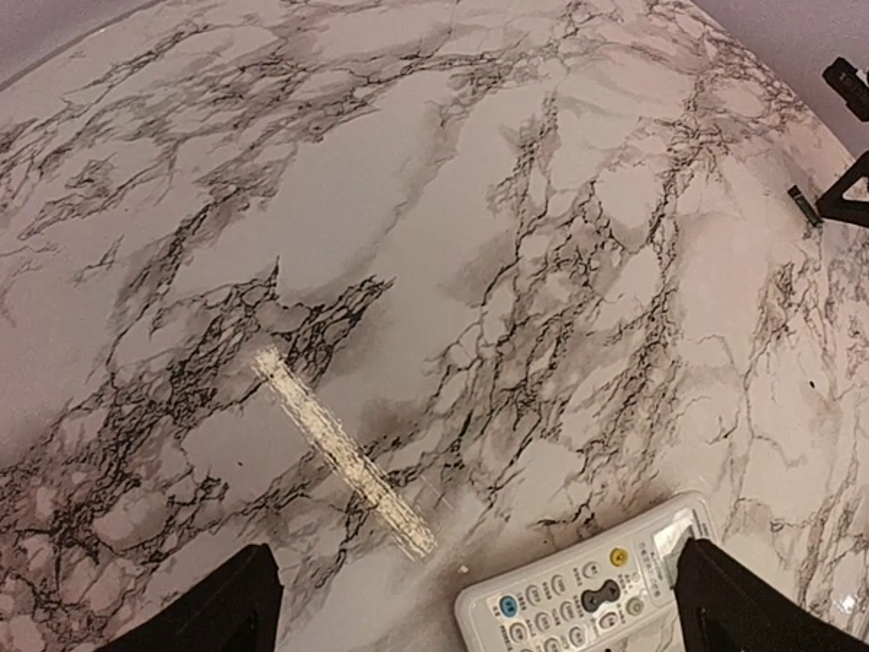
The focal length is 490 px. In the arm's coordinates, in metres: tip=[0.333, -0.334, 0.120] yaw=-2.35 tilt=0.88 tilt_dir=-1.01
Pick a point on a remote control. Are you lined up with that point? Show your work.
Remote control: at (565, 606)
Where the gripper would land if lowered straight down: (411, 555)
Gap right in the picture ≈ 0.059 m
Gap up in the picture ≈ -0.023 m
Picture right, in the arm's axes = (cos(yaw), sin(yaw)) = (cos(-2.35), sin(-2.35)) = (-0.703, -0.711)
Picture up, in the arm's axes = (-sin(yaw), cos(yaw)) = (0.711, -0.703)
Move = gap right * picture right + gap up * picture up = 0.059 * (-0.703, -0.711) + (-0.023) * (0.711, -0.703) = (-0.058, -0.026) m
New position = tip + move = (0.333, -0.334) + (-0.058, -0.026) = (0.275, -0.360) m
Length of the move = sqrt((-0.058)^2 + (-0.026)^2) = 0.064 m
Lined up (within 0.02 m)? 0.064 >= 0.02, so no
